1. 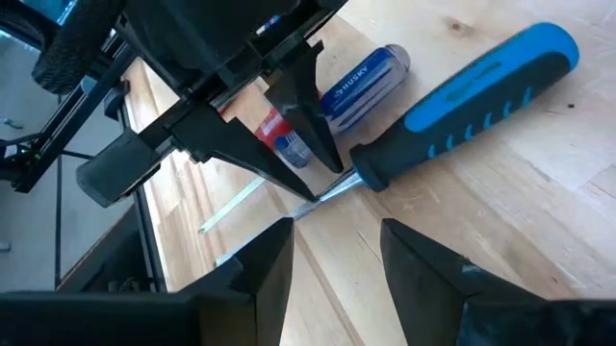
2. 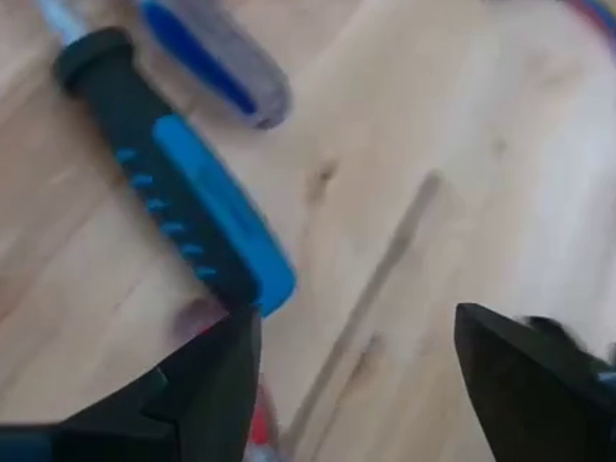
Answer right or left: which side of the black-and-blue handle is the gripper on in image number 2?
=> right
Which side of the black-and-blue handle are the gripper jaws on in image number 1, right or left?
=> left
